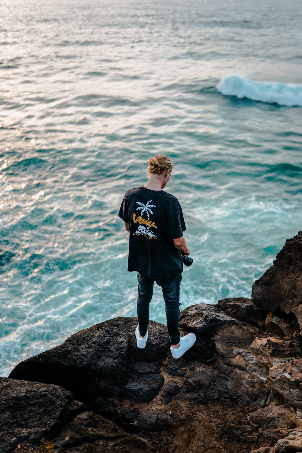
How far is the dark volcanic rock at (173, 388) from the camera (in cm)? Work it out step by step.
Edges: (166, 384), (177, 393)
Physical span: about 14.4 cm
Span in the image = sqrt((177 - 166)^2 + (393 - 384)^2) = 14 px
Focal length: about 360 px
Distance = focal length * physical span / span in the image = 360 * 14.4 / 14 = 370.3 cm
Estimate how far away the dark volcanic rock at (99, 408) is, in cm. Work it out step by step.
Edges: (86, 403), (116, 415)
Physical span: about 32.3 cm
Span in the image = sqrt((116 - 86)^2 + (415 - 403)^2) = 32 px
Distance = focal length * physical span / span in the image = 360 * 32.3 / 32 = 363.4 cm
